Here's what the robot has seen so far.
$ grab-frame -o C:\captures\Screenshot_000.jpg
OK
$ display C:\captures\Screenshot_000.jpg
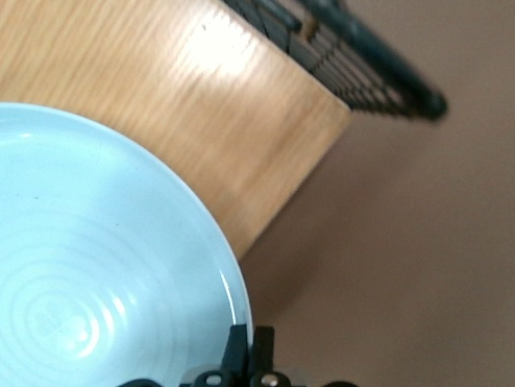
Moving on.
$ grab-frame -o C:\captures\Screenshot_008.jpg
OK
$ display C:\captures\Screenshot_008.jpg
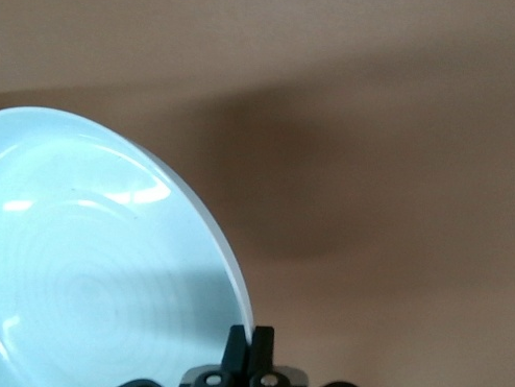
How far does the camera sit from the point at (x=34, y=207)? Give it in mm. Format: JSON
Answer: {"value_mm": 191}
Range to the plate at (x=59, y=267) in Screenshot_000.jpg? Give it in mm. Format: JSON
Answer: {"value_mm": 173}
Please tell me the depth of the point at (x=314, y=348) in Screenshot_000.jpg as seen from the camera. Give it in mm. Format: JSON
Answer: {"value_mm": 361}
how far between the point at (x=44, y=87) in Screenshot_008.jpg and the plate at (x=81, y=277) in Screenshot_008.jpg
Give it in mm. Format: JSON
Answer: {"value_mm": 342}
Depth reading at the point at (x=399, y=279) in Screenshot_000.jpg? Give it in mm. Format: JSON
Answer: {"value_mm": 339}
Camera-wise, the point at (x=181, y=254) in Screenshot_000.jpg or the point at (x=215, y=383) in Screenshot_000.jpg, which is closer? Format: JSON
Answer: {"value": "point at (x=215, y=383) in Screenshot_000.jpg"}
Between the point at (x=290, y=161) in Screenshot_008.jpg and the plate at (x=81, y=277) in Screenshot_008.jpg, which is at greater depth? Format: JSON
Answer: {"value": "point at (x=290, y=161) in Screenshot_008.jpg"}
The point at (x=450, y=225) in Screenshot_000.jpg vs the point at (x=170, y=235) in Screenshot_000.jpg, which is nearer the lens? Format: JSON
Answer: {"value": "point at (x=170, y=235) in Screenshot_000.jpg"}
